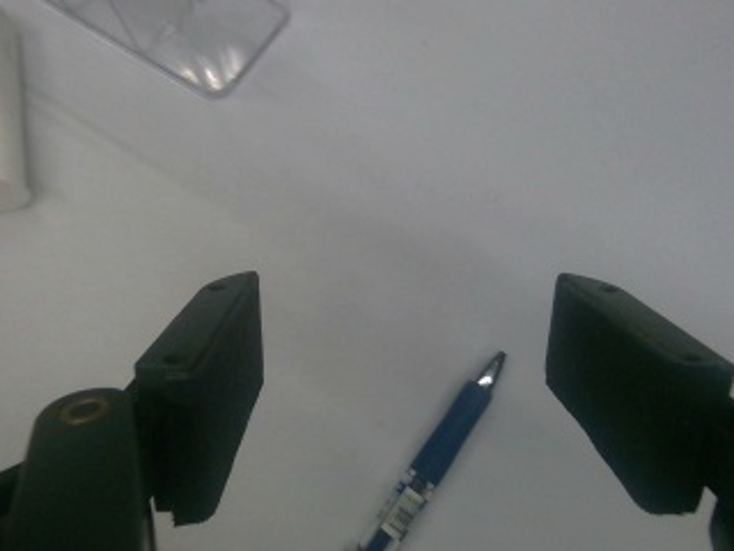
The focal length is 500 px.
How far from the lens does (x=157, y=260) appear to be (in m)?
0.20

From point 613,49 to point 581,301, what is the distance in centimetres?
20.4

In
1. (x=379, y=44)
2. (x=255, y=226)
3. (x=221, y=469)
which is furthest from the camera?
(x=379, y=44)

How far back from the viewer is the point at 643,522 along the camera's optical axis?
7.18 inches

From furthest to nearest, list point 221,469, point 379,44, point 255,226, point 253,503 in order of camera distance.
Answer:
point 379,44 → point 255,226 → point 253,503 → point 221,469

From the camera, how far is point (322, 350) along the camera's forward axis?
0.19 metres

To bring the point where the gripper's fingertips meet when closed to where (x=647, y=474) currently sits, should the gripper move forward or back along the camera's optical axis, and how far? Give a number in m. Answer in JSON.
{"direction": "back", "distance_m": 0.037}

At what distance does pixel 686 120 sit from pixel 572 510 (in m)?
0.18

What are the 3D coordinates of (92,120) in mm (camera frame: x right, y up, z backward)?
(-119, 67, -212)

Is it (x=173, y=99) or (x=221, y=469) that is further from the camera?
(x=173, y=99)

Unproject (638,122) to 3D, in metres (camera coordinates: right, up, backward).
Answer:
(0.123, 0.069, -0.228)

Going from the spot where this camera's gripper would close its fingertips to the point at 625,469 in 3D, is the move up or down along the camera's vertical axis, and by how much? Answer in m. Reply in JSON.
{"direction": "down", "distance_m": 0.025}

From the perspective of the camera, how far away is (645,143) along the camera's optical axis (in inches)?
8.89

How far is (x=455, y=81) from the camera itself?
0.750ft

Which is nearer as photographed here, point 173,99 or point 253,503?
point 253,503

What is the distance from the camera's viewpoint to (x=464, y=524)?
178mm

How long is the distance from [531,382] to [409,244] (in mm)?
72

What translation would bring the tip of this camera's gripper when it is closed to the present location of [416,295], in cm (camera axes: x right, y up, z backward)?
(1.4, -0.1, -8.8)

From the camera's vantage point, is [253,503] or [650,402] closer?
[650,402]

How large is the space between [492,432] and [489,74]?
15.8 cm

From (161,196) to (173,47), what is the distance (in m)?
0.07

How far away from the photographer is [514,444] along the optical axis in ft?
0.61

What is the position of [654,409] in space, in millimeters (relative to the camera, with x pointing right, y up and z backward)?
(42, -20, -74)

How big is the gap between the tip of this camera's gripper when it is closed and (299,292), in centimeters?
9.1

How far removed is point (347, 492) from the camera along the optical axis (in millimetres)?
179

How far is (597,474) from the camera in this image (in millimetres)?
186
